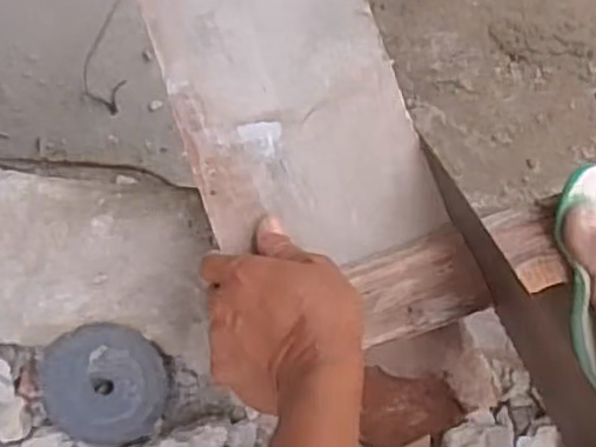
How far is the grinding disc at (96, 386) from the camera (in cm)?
57.5
